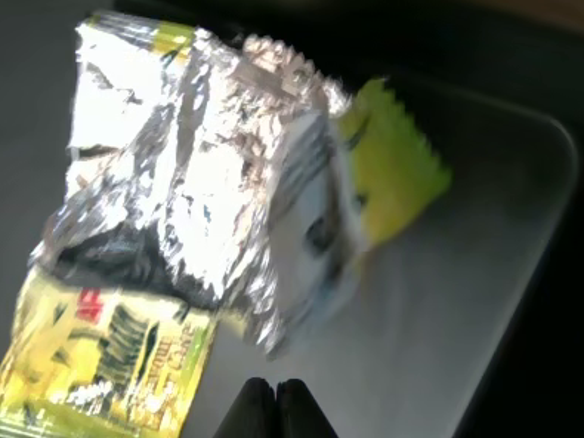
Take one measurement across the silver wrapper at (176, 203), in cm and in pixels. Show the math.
Physical size: about 5.5 cm
Opposite edges: (153, 292), (219, 41)
Apparent size = sqrt((219 - 153)^2 + (292 - 41)^2) = 260 px
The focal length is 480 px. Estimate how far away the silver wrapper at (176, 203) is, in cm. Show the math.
Depth = focal length * physical size / apparent size = 480 * 5.5 / 260 = 10.2 cm
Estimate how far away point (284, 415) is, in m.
0.076
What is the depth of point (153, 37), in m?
0.102
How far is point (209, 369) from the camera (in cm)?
14.2
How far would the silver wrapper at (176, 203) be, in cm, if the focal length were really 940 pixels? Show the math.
Depth = focal length * physical size / apparent size = 940 * 5.5 / 260 = 19.9 cm
